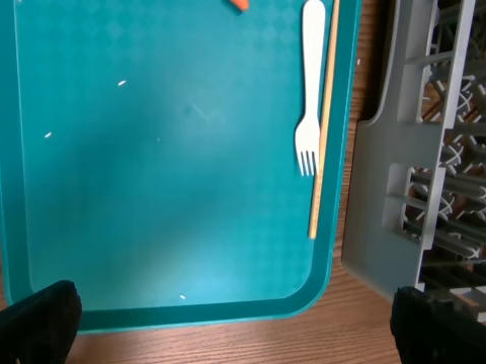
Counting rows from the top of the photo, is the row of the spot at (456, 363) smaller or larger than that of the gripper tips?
larger

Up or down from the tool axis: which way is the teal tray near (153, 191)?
down

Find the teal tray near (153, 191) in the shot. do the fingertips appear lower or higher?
lower

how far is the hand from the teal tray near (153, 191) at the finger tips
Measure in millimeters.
220

